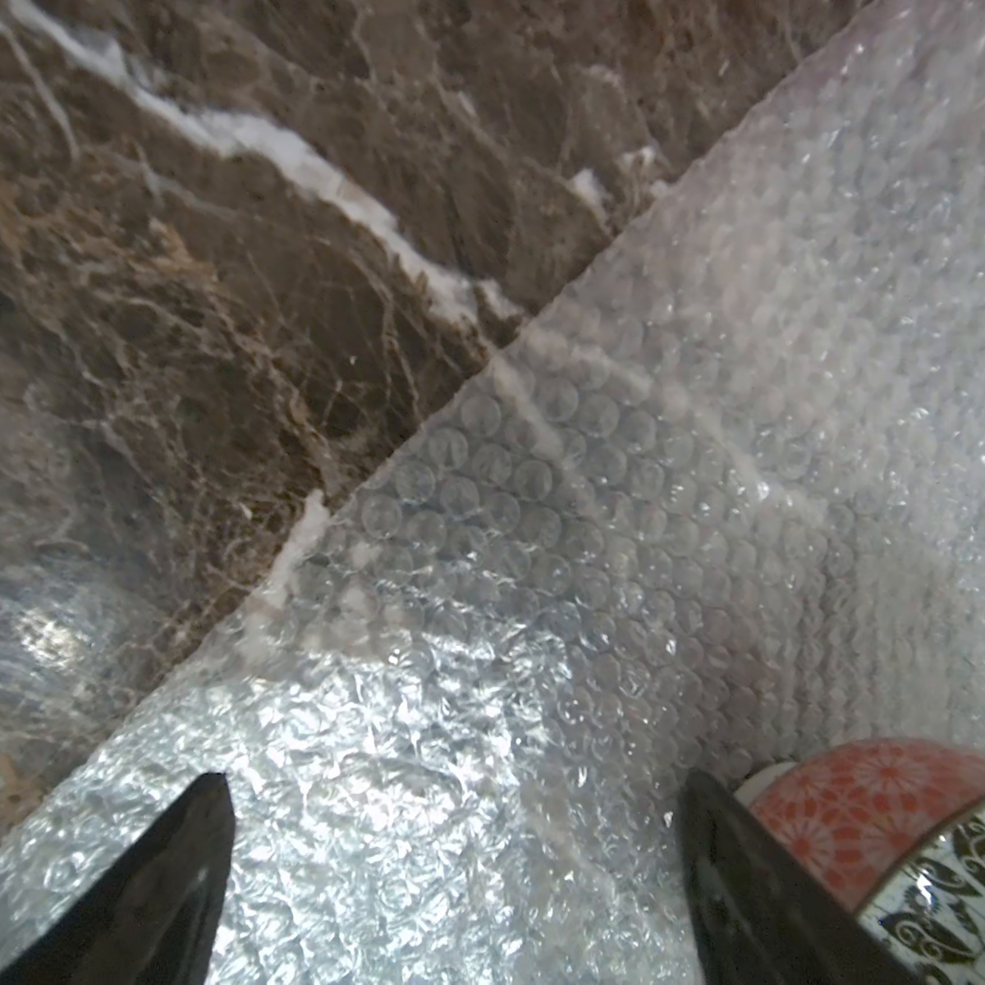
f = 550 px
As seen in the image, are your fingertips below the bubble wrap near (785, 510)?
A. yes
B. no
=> A
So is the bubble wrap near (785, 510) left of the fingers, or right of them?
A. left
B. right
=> B
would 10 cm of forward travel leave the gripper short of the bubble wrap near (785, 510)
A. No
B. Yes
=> A
